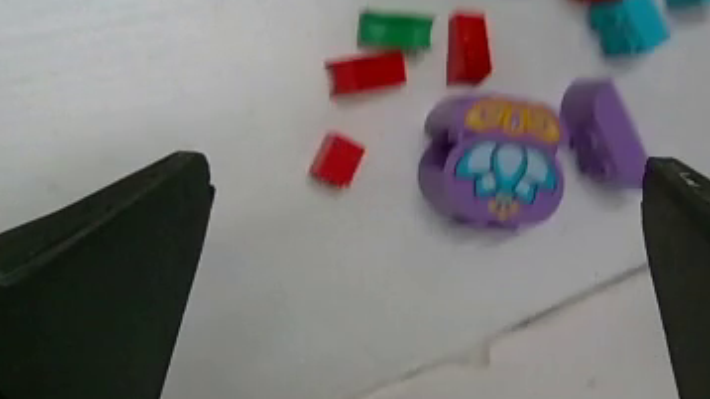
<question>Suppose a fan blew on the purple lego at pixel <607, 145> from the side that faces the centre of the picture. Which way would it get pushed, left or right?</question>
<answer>right</answer>
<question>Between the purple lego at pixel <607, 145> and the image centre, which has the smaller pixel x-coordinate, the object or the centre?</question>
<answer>the centre</answer>
